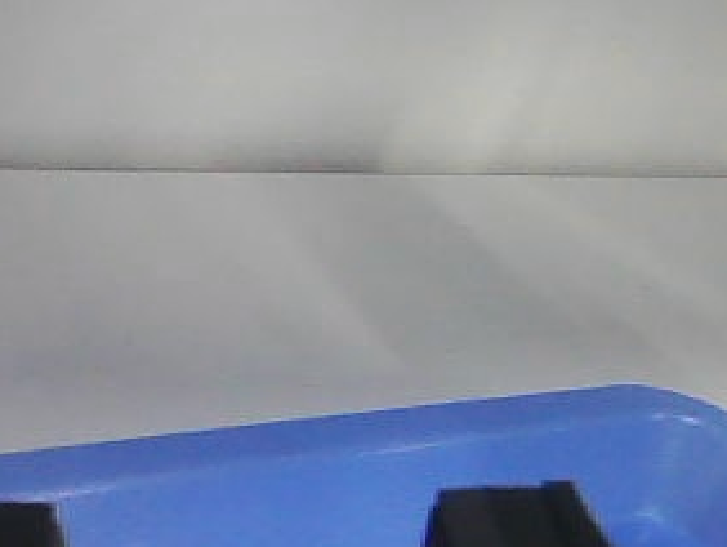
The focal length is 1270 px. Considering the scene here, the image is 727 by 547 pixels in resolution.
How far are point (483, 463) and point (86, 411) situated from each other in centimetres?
10.4

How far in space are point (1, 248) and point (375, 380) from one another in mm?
123

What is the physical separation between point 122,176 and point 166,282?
0.069 metres

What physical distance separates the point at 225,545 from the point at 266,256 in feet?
0.541

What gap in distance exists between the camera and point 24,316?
36.1 centimetres

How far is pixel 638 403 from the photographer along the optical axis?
0.365m

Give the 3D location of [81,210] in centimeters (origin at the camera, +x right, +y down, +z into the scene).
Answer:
(-9.6, -2.1, 42.4)

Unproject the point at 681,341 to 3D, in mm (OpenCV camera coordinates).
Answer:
(117, 25, 484)

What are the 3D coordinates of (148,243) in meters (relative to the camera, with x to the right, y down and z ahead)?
(-0.072, -0.010, 0.420)

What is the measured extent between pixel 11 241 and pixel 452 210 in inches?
7.66

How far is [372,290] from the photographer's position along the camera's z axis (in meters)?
0.442

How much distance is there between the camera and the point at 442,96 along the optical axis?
0.540 meters

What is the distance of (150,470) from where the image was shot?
273 mm

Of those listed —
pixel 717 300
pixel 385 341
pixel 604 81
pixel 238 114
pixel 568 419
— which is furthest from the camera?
pixel 604 81

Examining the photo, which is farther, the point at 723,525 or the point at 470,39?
the point at 470,39

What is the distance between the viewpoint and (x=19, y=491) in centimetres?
25.8

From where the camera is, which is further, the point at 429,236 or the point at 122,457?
the point at 429,236

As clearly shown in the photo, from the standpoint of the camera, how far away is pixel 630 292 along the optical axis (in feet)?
1.661

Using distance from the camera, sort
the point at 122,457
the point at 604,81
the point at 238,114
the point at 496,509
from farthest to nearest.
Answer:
the point at 604,81
the point at 238,114
the point at 122,457
the point at 496,509

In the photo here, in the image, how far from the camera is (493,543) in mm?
100

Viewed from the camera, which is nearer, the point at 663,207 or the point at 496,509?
the point at 496,509

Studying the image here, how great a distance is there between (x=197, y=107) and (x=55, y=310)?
0.133 meters

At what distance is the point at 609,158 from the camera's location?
0.621 m
